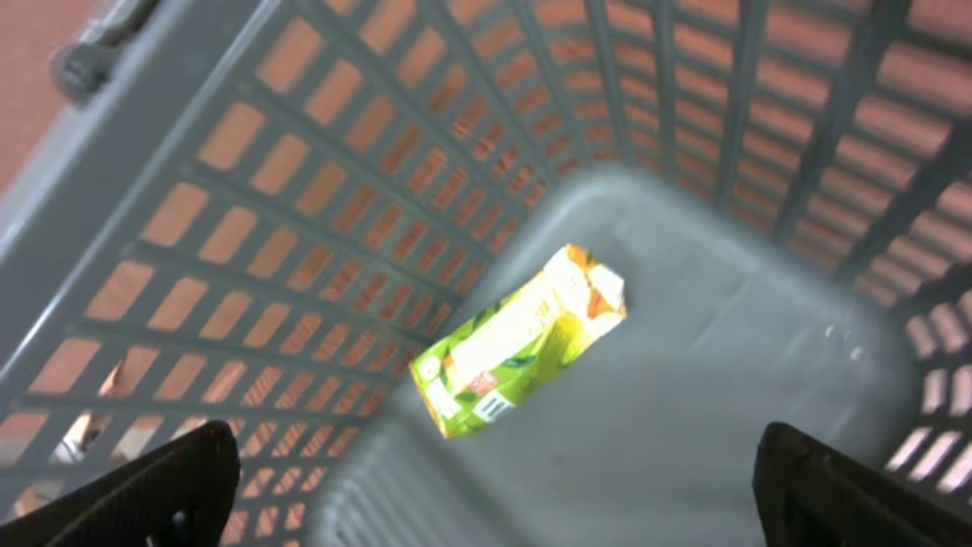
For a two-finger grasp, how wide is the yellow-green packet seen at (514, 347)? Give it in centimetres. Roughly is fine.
approx. 6 cm
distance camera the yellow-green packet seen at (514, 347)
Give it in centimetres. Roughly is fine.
approx. 29 cm
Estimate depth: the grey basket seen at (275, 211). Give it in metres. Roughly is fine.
approx. 0.21 m
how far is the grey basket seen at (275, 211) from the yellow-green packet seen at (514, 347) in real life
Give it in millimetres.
approx. 147 mm
